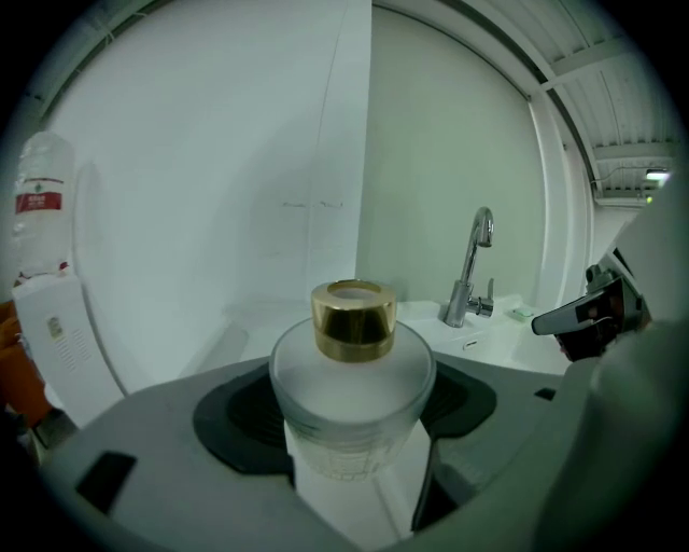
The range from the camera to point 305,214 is 29.3 centimetres.
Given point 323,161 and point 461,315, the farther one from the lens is point 461,315.
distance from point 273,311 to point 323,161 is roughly 30.8 centimetres
